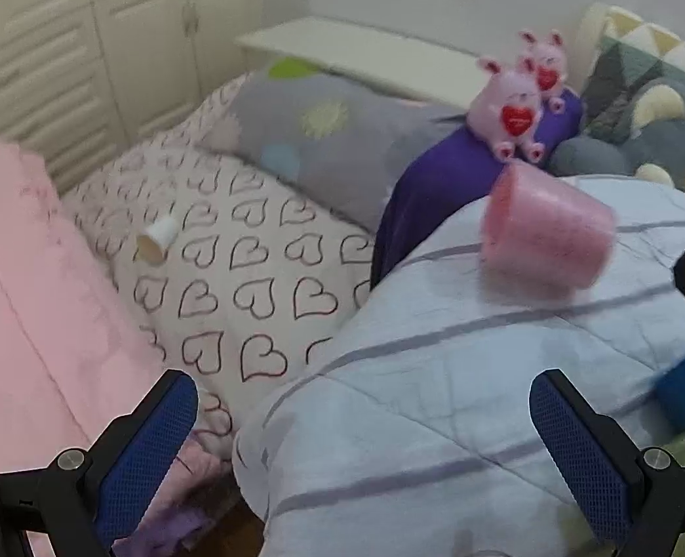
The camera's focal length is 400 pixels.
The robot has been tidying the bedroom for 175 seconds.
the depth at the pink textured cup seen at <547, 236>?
7.3 inches
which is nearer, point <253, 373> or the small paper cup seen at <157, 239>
point <253, 373>
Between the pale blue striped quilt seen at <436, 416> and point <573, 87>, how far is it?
36.3 inches
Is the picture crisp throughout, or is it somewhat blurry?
Somewhat blurry
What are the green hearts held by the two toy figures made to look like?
The hearts are red, not green.
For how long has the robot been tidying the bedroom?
It has been tidying for 175 seconds.
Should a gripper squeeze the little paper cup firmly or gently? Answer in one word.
Gently
